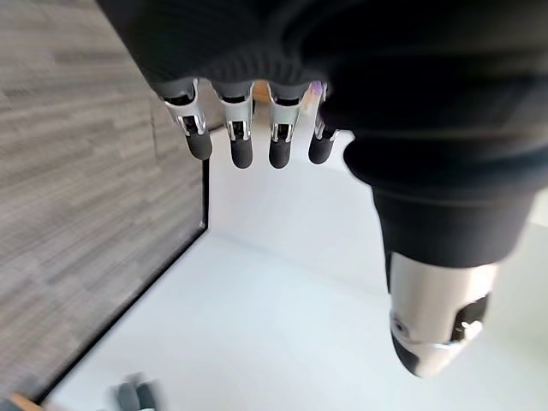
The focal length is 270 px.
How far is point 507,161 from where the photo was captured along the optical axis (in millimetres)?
60

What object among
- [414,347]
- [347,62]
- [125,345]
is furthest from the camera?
[125,345]

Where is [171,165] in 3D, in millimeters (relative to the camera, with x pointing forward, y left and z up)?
(1152, 462, 238)

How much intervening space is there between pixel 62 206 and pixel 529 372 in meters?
1.858

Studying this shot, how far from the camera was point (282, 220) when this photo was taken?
1374mm

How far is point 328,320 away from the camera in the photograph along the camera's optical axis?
4.015ft

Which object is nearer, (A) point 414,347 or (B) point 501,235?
(B) point 501,235

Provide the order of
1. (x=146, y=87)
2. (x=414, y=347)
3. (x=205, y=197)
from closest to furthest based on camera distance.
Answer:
(x=414, y=347)
(x=146, y=87)
(x=205, y=197)

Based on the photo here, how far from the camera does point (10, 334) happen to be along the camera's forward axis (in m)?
0.719

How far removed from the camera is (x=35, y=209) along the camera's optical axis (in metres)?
0.684

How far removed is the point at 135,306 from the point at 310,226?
0.871 m

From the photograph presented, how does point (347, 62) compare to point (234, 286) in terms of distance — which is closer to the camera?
point (347, 62)

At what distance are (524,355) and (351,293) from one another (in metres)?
0.793

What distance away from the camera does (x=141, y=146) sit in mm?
960

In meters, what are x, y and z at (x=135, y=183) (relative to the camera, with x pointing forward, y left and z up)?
(0.985, 0.526, 0.137)

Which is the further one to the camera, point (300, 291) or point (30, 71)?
point (300, 291)

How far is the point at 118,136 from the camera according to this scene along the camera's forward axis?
2.808 feet

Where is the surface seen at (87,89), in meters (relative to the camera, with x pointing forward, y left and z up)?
(0.718, 0.512, 0.352)

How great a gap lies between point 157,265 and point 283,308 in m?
0.634

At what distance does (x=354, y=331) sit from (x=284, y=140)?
121.2 centimetres

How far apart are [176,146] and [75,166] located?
447mm

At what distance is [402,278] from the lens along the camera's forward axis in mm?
102

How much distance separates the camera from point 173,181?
46.95 inches
